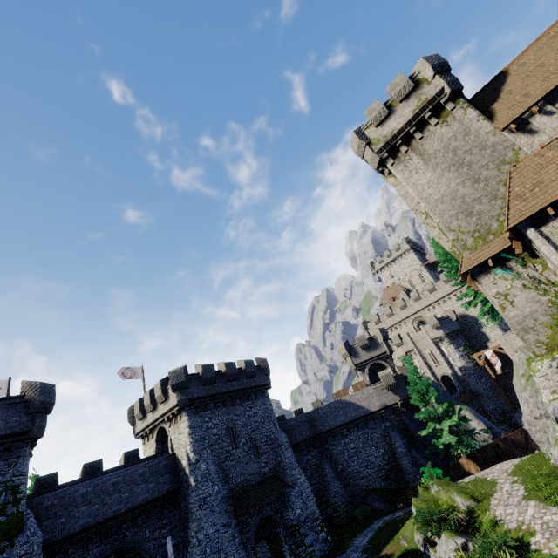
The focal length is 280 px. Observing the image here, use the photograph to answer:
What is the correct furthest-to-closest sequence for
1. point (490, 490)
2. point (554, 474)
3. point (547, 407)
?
point (490, 490) > point (554, 474) > point (547, 407)

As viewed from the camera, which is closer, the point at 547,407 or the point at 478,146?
the point at 547,407

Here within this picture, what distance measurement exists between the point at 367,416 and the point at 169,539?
21.8 m

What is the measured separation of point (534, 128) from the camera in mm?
15844

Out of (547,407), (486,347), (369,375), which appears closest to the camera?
(547,407)

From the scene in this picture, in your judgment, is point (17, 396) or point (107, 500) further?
point (107, 500)

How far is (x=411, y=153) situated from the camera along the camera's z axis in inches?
809

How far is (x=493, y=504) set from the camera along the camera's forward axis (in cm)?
1432

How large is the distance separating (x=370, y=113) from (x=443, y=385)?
138ft

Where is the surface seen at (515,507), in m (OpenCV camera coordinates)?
(11.04, 10.67, 13.01)

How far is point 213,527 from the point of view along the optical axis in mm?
19688

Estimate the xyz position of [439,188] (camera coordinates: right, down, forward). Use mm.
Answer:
(10901, -6115, 18906)

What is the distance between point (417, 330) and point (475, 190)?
40.5m

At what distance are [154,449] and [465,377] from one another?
43.5 meters

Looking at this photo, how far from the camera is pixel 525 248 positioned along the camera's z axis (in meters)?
15.5

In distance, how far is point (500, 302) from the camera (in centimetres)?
1589

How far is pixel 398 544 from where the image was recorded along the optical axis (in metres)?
19.4

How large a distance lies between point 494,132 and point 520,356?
17.3 metres

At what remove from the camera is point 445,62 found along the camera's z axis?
19.4m

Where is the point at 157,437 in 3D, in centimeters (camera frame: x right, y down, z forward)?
(-1167, 1518, 2677)

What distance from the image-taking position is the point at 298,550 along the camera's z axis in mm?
22875

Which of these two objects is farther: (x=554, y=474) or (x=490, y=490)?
(x=490, y=490)

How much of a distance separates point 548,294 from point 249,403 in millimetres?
24909
